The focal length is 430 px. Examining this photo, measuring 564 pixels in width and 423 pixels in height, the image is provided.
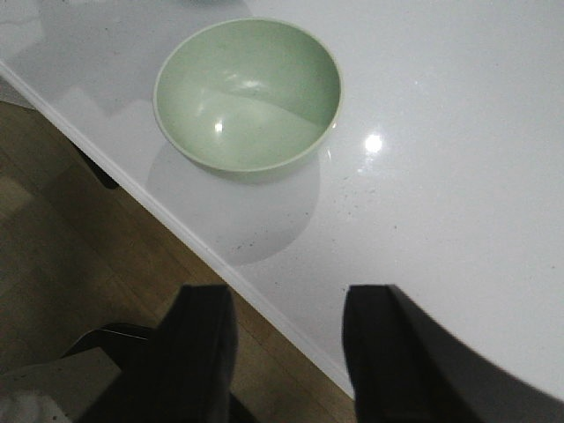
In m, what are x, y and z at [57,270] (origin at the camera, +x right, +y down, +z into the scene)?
(-0.598, 0.188, 1.182)

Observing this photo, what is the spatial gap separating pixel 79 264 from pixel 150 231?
0.668ft

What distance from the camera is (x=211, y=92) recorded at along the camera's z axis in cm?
34.5

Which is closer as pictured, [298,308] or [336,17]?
[298,308]

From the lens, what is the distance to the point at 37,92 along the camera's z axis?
385 millimetres

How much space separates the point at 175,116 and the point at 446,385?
28.0 cm

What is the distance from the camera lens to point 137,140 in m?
0.361

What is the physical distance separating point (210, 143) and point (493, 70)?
10.02 inches

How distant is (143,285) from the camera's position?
3.786ft

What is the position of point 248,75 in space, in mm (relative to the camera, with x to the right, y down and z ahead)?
(-25, -103, 354)

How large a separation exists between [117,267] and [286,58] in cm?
98.9

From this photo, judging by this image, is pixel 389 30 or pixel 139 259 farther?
pixel 139 259

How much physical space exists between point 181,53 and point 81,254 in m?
1.030

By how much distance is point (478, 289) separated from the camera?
0.995 ft

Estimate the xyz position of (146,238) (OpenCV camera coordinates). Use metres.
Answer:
(-0.367, 0.103, 1.206)

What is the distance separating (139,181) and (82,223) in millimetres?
996

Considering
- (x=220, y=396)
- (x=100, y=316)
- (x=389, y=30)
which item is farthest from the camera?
(x=100, y=316)

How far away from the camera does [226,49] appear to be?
339mm

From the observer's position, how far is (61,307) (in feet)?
3.744

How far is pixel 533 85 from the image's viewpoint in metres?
0.375

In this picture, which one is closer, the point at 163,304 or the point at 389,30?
the point at 389,30

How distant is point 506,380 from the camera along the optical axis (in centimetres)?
7.2

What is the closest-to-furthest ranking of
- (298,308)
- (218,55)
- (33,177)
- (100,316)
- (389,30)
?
1. (298,308)
2. (218,55)
3. (389,30)
4. (100,316)
5. (33,177)
